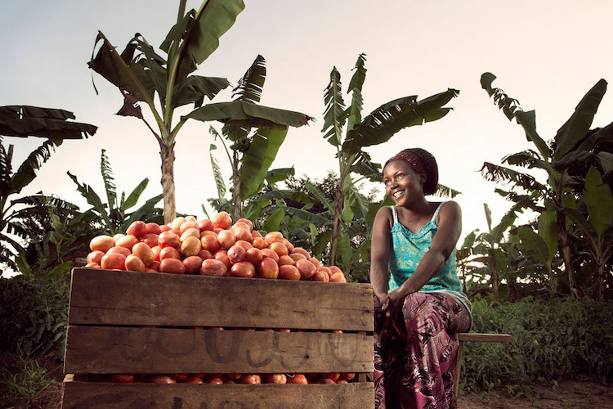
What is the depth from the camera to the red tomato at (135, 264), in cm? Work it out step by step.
Edges: (124, 265), (144, 265)
True span across the line of sight ≈ 7.1 cm
Span in the image = 144 - 124 = 20 px
Focal length ≈ 480 px
Depth = focal length * true span / span in the image = 480 * 7.1 / 20 = 170.4 cm
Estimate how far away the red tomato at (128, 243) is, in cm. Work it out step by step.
Edges: (117, 238), (136, 243)
True span across the line of sight ≈ 7.8 cm
Span in the image = sqrt((136 - 117)^2 + (243 - 238)^2) = 20 px
Depth = focal length * true span / span in the image = 480 * 7.8 / 20 = 187.2 cm
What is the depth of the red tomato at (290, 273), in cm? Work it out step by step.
Edges: (278, 274), (300, 274)
True span across the line of sight ≈ 8.2 cm
Span in the image = 300 - 278 = 22 px
Depth = focal length * true span / span in the image = 480 * 8.2 / 22 = 178.9 cm
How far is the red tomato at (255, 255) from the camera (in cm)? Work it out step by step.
Edges: (254, 247), (255, 266)
True span across the line of sight ≈ 6.9 cm
Span in the image = sqrt((255 - 254)^2 + (266 - 247)^2) = 19 px
Depth = focal length * true span / span in the image = 480 * 6.9 / 19 = 174.3 cm
